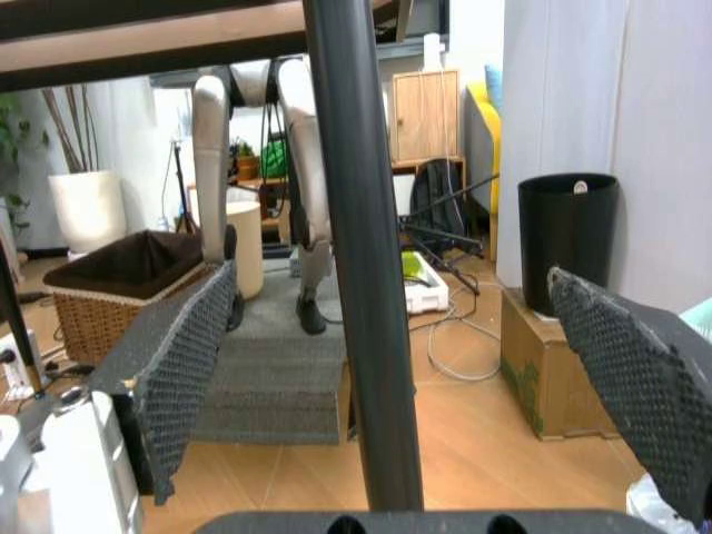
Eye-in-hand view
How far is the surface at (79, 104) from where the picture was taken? Around 8.1 feet
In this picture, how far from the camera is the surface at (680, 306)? Around 2.3 feet
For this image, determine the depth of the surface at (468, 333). Around 4.3 feet
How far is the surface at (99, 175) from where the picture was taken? Around 7.8 feet
